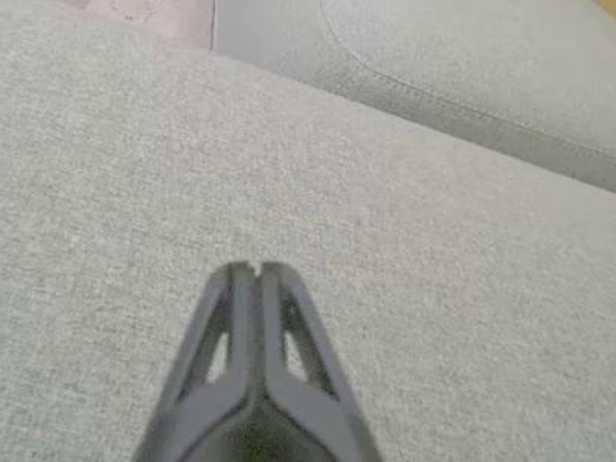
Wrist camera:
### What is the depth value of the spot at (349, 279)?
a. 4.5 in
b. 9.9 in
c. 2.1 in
b

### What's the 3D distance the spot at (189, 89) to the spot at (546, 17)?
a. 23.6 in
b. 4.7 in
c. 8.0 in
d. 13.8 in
a

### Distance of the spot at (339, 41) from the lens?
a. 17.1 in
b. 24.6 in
b

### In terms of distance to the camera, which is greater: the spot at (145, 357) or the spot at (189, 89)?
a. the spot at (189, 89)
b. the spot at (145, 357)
a

